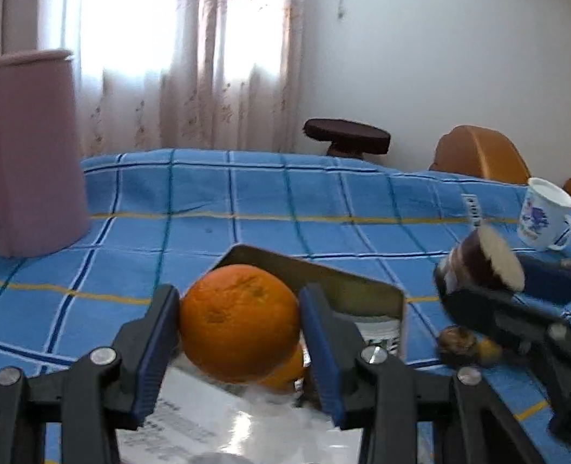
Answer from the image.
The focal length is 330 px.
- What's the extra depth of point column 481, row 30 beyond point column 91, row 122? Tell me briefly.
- 3.0 ft.
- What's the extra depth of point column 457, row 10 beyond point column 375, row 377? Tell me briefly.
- 5.8 ft.
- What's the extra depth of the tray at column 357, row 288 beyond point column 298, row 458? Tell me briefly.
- 0.3 ft.
